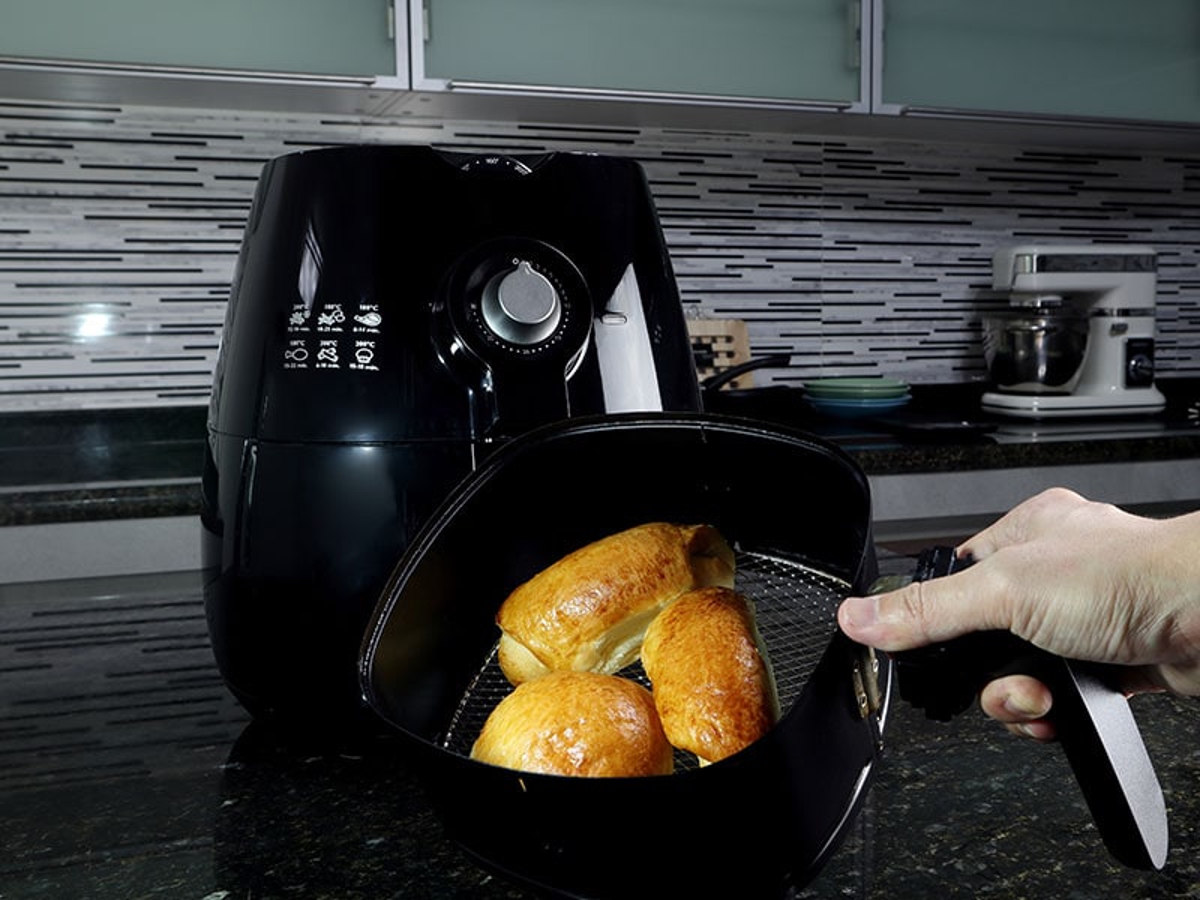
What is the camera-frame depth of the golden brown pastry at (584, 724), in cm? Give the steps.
Edge pixels: (472, 747), (673, 759)
Real span across the line of sight ≈ 6.1 cm
Apparent span = sqrt((673 - 472)^2 + (759 - 747)^2) = 201 px
Focal length ≈ 1170 px
Distance = focal length * real span / apparent span = 1170 * 6.1 / 201 = 35.5 cm
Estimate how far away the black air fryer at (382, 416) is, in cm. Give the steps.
Edge pixels: (353, 144), (353, 706)
Real span across the line of sight ≈ 25.5 cm
Apparent span = 706 - 144 = 562 px
Distance = focal length * real span / apparent span = 1170 * 25.5 / 562 = 53.1 cm
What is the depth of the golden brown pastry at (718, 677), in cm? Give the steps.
Edge pixels: (682, 595), (735, 754)
Real span across the line of sight ≈ 5.2 cm
Apparent span = sqrt((735 - 682)^2 + (754 - 595)^2) = 168 px
Distance = focal length * real span / apparent span = 1170 * 5.2 / 168 = 36.2 cm
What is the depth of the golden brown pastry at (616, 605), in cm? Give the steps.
Edge pixels: (503, 675), (718, 532)
Real span across the line of sight ≈ 9.3 cm
Apparent span = sqrt((718 - 503)^2 + (675 - 532)^2) = 258 px
Distance = focal length * real span / apparent span = 1170 * 9.3 / 258 = 42.2 cm
